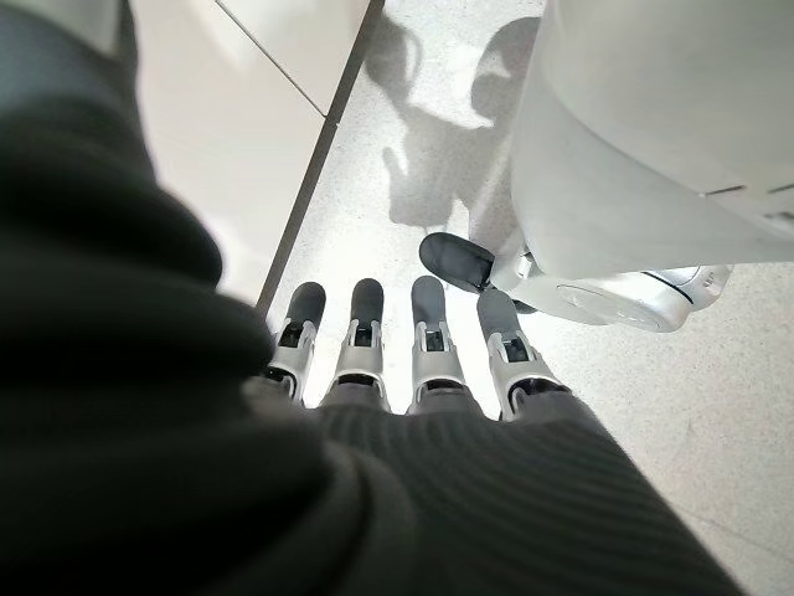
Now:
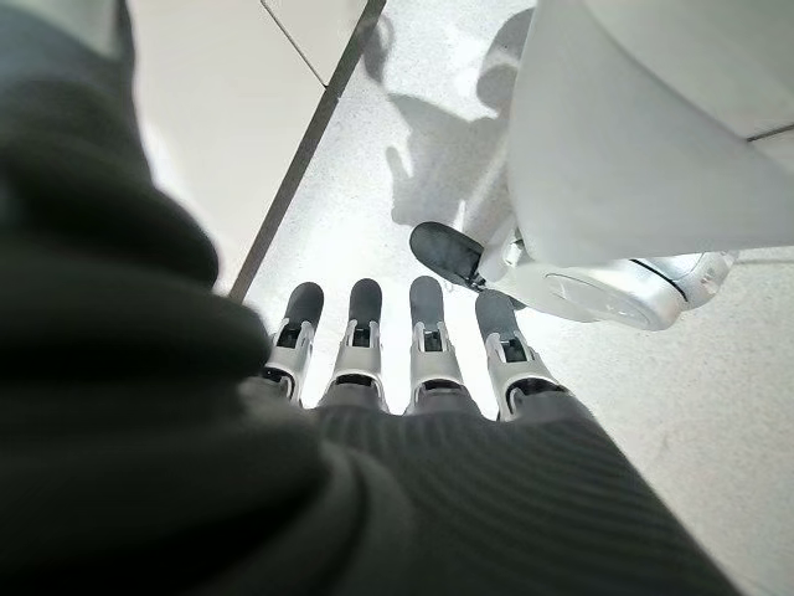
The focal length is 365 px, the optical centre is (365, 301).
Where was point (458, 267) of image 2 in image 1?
[469, 275]
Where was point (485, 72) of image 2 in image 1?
[478, 83]
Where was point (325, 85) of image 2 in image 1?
[325, 114]
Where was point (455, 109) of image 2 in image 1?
[453, 120]
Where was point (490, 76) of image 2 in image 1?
[483, 87]
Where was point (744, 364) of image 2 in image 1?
[761, 344]
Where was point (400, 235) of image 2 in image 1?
[408, 248]
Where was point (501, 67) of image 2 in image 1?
[492, 78]
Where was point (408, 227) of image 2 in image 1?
[416, 240]
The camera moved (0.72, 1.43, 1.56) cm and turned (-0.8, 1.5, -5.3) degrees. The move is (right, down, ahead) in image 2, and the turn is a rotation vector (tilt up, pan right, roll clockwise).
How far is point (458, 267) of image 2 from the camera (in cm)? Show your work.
In image 1: (469, 275)
Lens distortion: small
Corrected for the turn = (469, 275) rotated by (0.8, -1.5, 5.3) degrees = (461, 279)
Parallax in y = 279 - 267 = 12 px
Pixels from centre = 279 - 301 = -22 px
Depth = (focal length · move down - pixels from centre · move ahead) / parallax = (365 · 1.43 - (-22) · 1.56) / 12 = (521.95 - (-34.32)) / 12 = 556.27 / 12 = 46.4 cm
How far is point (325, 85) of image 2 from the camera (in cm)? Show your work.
In image 1: (325, 114)
Lens distortion: small
Corrected for the turn = (325, 114) rotated by (0.8, -1.5, 5.3) degrees = (333, 104)
Parallax in y = 104 - 85 = 19 px
Pixels from centre = 104 - 301 = -197 px
Depth = (focal length · move down - pixels from centre · move ahead) / parallax = (365 · 1.43 - (-197) · 1.56) / 19 = (521.95 - (-307.32)) / 19 = 829.27 / 19 = 43.6 cm
